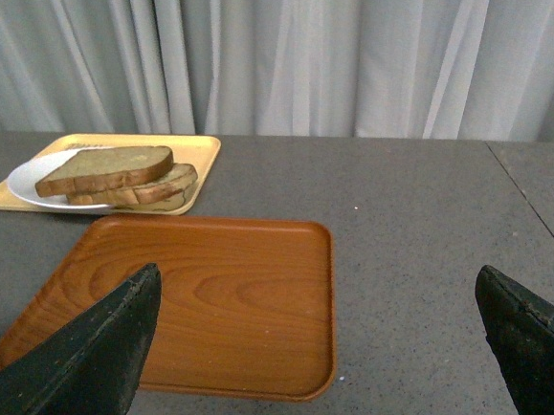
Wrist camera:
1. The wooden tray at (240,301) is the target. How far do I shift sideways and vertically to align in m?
left by 0.057, down by 0.226
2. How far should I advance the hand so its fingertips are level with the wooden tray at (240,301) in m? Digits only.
0.206
